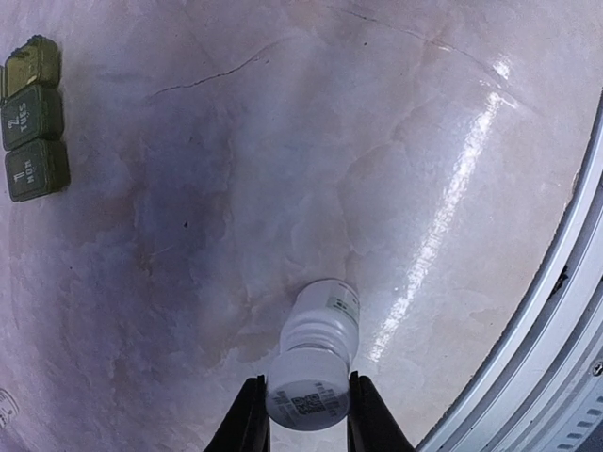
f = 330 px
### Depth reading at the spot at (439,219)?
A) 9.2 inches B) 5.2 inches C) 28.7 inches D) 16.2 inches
B) 5.2 inches

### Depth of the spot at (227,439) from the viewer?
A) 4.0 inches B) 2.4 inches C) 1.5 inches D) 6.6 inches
B) 2.4 inches

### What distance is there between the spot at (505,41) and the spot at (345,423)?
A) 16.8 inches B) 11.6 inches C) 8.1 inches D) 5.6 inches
C) 8.1 inches

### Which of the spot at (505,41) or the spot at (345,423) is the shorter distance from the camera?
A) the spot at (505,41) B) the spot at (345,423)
A) the spot at (505,41)

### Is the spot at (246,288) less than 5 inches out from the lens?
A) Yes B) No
B) No

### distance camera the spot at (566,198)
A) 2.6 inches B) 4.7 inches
B) 4.7 inches

